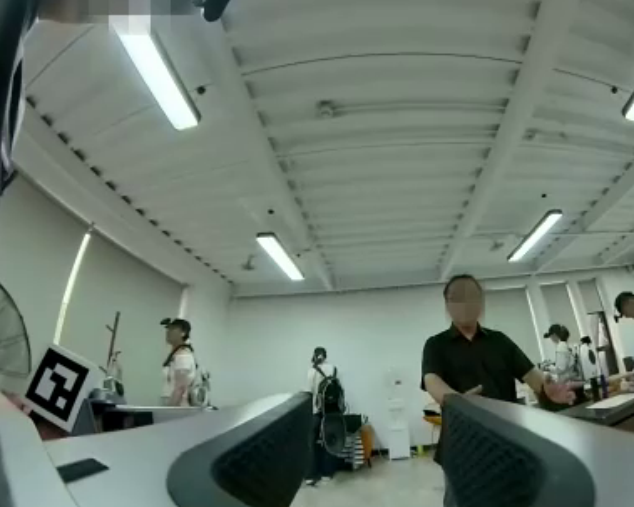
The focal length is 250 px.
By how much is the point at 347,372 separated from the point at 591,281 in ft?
16.15

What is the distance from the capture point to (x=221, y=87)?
1423 millimetres

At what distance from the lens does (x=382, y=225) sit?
2.81m

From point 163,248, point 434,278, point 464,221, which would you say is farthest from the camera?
point 434,278

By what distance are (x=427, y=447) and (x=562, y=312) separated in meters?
3.31

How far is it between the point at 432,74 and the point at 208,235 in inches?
113.37

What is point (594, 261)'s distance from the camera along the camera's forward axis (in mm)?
2948

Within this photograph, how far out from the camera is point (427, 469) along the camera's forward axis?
6.962ft

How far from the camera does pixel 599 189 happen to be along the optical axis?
1.76 metres

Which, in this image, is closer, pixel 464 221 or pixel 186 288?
pixel 464 221

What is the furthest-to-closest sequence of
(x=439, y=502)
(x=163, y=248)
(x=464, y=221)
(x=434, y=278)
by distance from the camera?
(x=434, y=278) > (x=163, y=248) > (x=464, y=221) > (x=439, y=502)

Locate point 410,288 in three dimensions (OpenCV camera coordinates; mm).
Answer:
(1518, 577, 3939)

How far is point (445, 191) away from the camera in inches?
88.17

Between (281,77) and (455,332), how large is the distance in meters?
1.77

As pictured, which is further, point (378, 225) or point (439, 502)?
point (378, 225)

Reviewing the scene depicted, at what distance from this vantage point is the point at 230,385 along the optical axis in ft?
12.60

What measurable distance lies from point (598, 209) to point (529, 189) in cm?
120.9

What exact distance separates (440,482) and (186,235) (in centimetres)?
395.4

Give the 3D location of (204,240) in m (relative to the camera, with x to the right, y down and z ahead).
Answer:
(-1.436, -0.178, 3.271)

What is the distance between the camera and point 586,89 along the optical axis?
1016 mm

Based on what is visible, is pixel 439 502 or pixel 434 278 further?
pixel 434 278

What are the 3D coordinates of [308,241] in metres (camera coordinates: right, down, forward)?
(-0.100, -0.134, 2.981)

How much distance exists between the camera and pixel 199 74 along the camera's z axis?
1.45 meters
